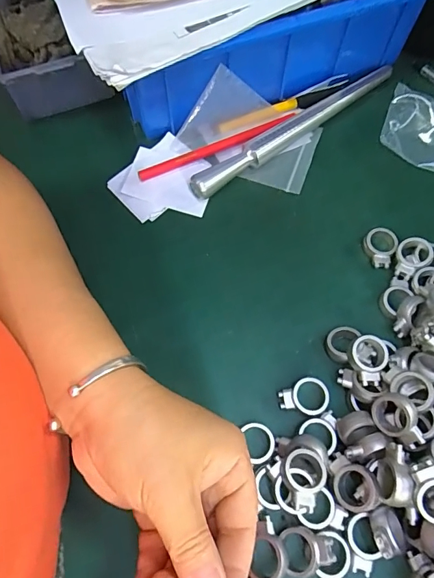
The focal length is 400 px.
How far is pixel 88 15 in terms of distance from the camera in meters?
0.313

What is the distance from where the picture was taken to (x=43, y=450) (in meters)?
0.211

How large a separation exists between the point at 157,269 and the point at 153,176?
8.5 centimetres

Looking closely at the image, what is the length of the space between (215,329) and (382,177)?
201mm

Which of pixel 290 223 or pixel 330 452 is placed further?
pixel 290 223

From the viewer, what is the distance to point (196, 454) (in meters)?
0.190

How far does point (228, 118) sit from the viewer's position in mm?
375

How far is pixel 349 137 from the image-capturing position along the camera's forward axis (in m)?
0.376

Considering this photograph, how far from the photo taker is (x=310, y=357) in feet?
0.980

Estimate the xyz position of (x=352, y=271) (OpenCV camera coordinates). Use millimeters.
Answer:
(110, -15, 329)

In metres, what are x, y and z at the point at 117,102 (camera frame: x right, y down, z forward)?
(-0.099, -0.185, 0.402)

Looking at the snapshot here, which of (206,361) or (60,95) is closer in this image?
(206,361)

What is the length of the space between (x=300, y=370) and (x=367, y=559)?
11.9cm

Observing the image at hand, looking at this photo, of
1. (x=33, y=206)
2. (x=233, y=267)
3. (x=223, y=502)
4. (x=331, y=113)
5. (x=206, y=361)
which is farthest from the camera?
(x=331, y=113)

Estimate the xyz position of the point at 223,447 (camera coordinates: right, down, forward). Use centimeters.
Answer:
(0.3, 7.8, 19.9)

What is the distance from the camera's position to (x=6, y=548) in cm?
18.3

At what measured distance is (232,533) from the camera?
0.633 ft

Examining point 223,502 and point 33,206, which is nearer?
point 223,502

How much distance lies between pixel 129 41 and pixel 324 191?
19.6cm

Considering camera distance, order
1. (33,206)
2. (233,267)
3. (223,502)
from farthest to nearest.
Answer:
(233,267) → (33,206) → (223,502)

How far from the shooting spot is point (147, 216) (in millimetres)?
347

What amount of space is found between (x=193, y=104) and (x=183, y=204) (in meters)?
0.086

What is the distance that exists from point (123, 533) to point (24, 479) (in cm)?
8.9
